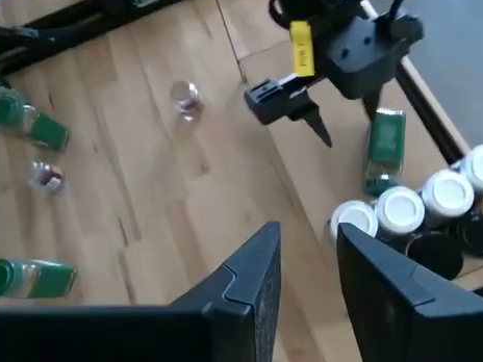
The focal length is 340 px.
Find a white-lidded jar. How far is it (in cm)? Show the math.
Pixel: (447, 190)
Opposite edges: (425, 204), (471, 184)
Size in the image = √((471 − 425)² + (204 − 184)²) = 50 px
Real size ≈ 4.8 cm
Distance from the camera = focal length × real size ÷ size in the image = 340 × 4.8 ÷ 50 = 32.6 cm
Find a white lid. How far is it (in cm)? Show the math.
Pixel: (399, 207)
Opposite edges: (376, 218), (423, 202)
Size in the image = √((423 − 376)² + (218 − 202)²) = 50 px
Real size ≈ 4.7 cm
Distance from the camera = focal length × real size ÷ size in the image = 340 × 4.7 ÷ 50 = 32.0 cm
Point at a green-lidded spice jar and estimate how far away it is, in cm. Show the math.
Pixel: (15, 279)
Opposite edges: (26, 298), (28, 260)
Size in the image = √((28 − 26)² + (298 − 260)²) = 38 px
Real size ≈ 4.5 cm
Distance from the camera = focal length × real size ÷ size in the image = 340 × 4.5 ÷ 38 = 40.3 cm
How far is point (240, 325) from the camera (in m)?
0.048
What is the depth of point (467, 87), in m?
1.374
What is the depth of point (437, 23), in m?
1.487
